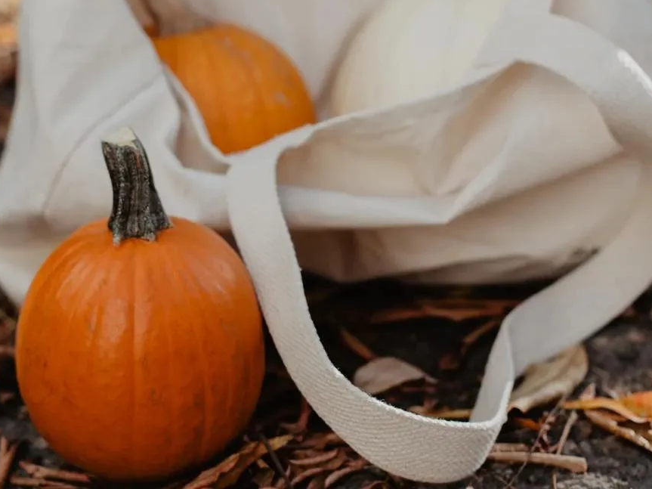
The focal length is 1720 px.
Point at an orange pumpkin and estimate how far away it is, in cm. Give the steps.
Pixel: (141, 338)
Opposite edges: (130, 131), (141, 479)
Span in the image = √((141 - 130)² + (479 - 131)²) = 348 px
Actual span ≈ 16.5 cm
Distance = focal length · actual span / span in the image = 1720 · 16.5 / 348 = 81.6 cm
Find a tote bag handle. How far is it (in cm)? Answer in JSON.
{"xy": [528, 318], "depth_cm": 90.7}
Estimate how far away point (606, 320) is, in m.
0.92
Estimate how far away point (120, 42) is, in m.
0.92
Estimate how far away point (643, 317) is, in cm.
95.0
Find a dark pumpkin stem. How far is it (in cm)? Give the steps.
Pixel: (132, 190)
Opposite edges: (119, 130), (142, 239)
Span in the image = √((142 - 119)² + (239 - 130)²) = 111 px
Actual span ≈ 5.3 cm
Distance = focal length · actual span / span in the image = 1720 · 5.3 / 111 = 82.1 cm
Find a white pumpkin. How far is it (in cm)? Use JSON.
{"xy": [428, 27], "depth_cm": 97.7}
